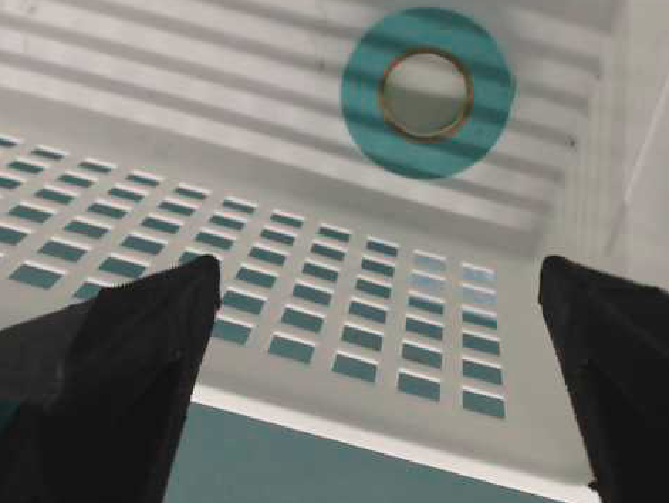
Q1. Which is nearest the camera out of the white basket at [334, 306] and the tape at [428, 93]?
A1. The white basket

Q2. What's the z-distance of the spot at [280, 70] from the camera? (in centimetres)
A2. 29.5 cm

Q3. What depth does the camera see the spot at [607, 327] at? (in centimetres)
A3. 12.6 cm

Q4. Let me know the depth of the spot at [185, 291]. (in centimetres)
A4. 14.1 cm

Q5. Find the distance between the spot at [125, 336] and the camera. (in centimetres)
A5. 11.4 cm

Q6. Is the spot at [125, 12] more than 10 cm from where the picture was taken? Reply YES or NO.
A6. YES

